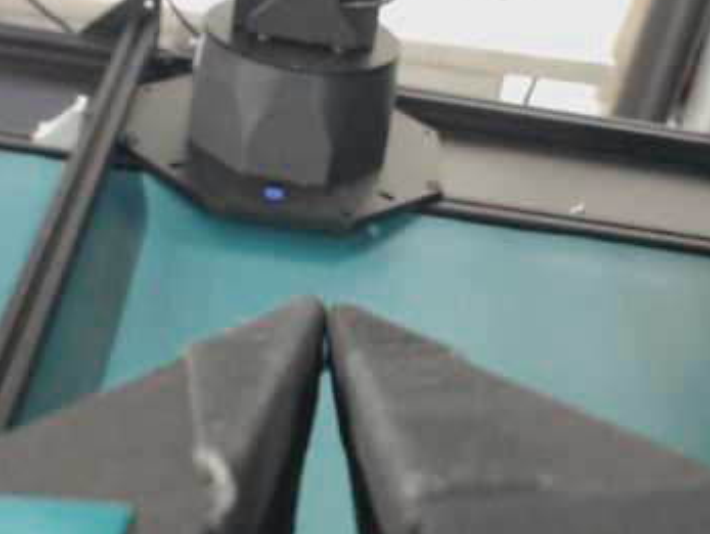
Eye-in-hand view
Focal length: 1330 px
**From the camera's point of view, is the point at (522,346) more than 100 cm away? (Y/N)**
N

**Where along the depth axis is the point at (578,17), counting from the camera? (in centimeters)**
156 cm

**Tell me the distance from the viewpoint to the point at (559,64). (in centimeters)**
143 cm

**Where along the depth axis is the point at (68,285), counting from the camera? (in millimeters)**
706 mm

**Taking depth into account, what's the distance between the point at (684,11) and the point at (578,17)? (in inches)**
19 in

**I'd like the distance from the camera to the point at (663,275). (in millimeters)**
847 mm

